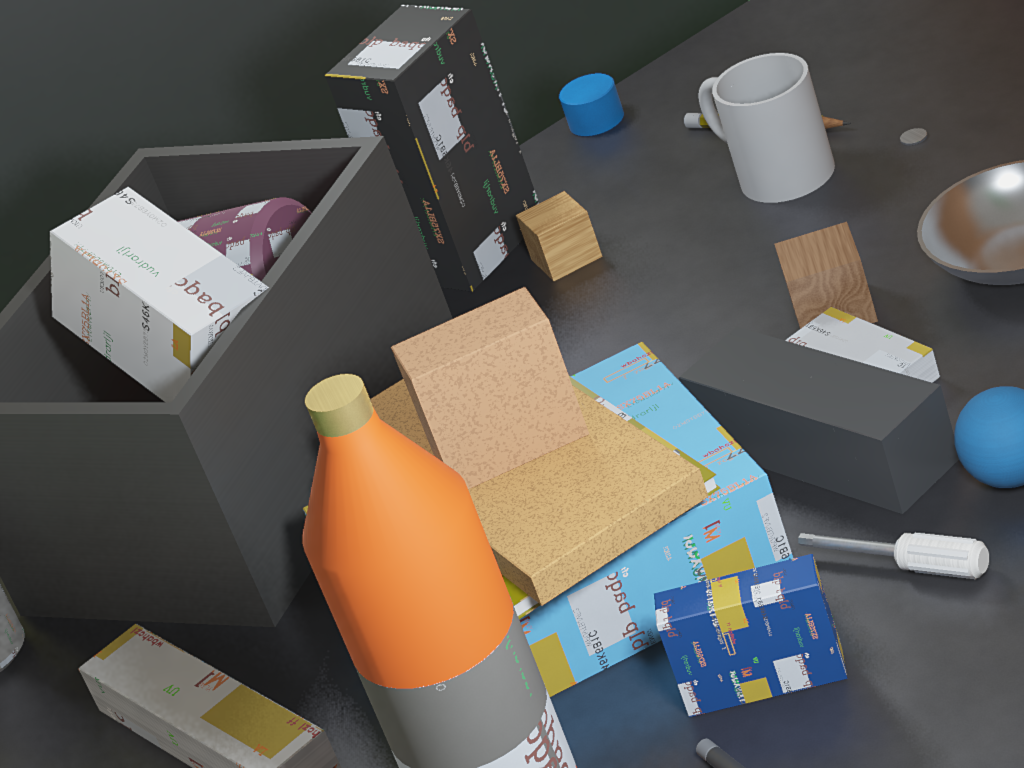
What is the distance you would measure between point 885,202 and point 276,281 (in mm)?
450

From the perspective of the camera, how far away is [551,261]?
2.024 metres

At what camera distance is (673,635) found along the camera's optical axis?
157.7cm

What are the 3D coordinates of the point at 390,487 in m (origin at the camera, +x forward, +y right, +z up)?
(1.407, -0.060, -0.051)

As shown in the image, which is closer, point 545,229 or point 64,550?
point 64,550

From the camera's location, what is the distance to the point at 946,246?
189.3cm

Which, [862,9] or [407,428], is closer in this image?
[407,428]

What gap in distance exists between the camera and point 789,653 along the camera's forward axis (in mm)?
1586

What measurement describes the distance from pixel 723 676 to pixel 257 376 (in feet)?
1.223

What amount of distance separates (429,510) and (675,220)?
0.679 meters

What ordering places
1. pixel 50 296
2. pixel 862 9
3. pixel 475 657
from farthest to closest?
pixel 862 9 > pixel 50 296 > pixel 475 657

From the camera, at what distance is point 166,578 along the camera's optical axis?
1.809 metres

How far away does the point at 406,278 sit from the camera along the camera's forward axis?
6.370 ft

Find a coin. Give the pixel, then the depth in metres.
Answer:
[913, 136], 2.041 metres

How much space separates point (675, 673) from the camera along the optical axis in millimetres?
1592

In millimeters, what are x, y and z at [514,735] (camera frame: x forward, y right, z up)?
(1483, 1, -182)

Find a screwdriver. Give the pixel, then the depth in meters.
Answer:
[917, 552], 1.638 meters

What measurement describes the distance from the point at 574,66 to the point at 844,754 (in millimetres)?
1151

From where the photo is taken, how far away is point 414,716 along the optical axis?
1466mm
